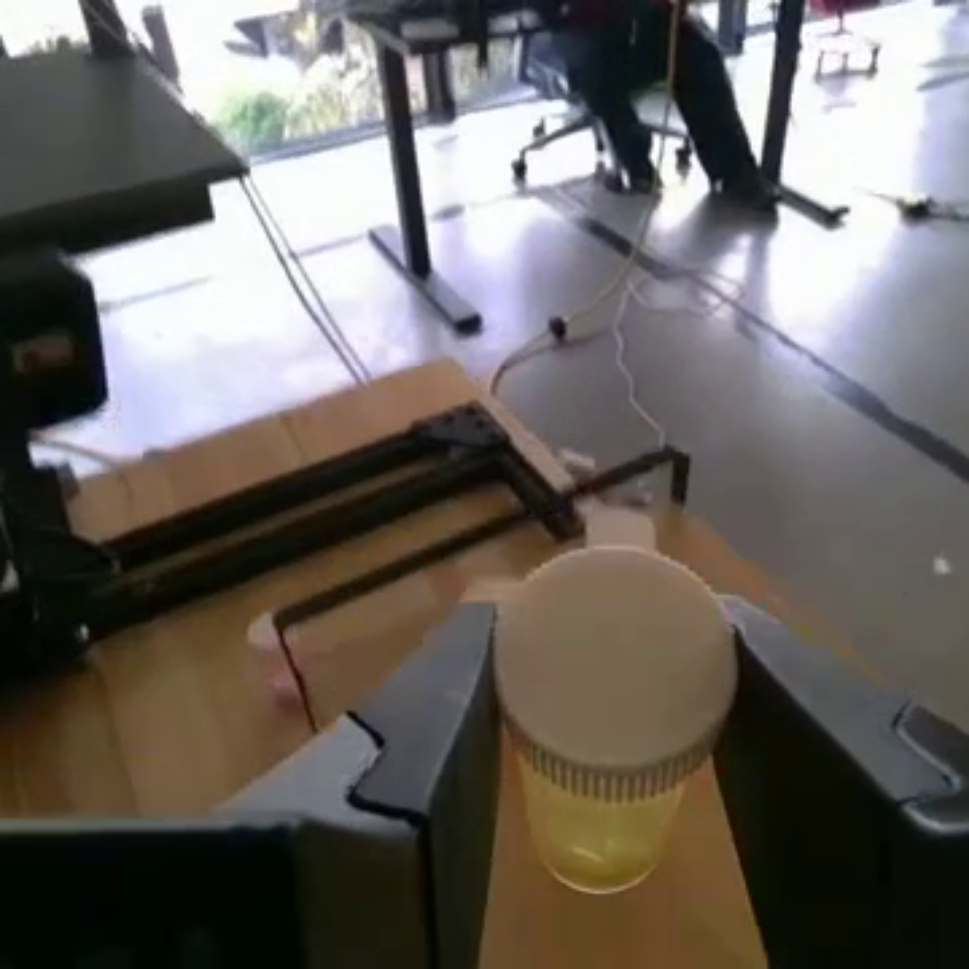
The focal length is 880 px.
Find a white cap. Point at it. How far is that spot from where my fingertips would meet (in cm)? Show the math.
Where the fingertips would meet: pixel (610, 632), depth ~ 10.9 cm
White cap: pixel (612, 644), depth ~ 9.1 cm
Ahead = object depth - fingertip depth = 9.1 - 10.9 = -1.8 cm
Right of the fingertips ~ -0.2 cm
Down from the fingertips ~ -0.2 cm
Total distance = sqrt(ahead**2 + right**2 + down**2) = sqrt((-1.8)**2 + (-0.2)**2 + (-0.2)**2) = 1.8 cm
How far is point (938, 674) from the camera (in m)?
1.537
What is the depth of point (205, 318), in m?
2.588
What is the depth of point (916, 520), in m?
1.828
